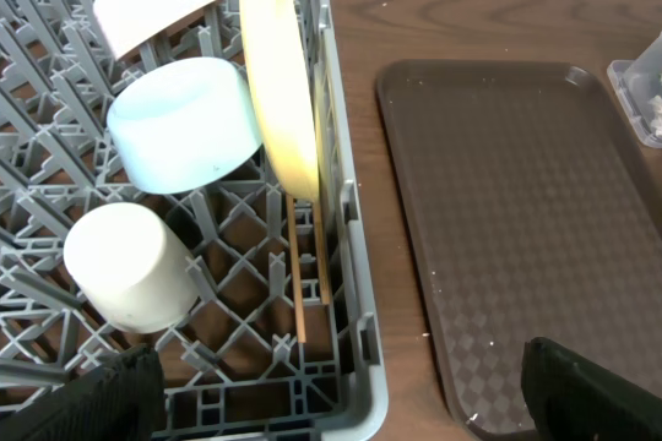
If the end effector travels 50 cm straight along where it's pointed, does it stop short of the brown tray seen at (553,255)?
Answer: No
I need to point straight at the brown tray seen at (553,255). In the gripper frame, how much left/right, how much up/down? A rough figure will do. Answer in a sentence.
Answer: Move the gripper 0.22 m to the right and 0.13 m down.
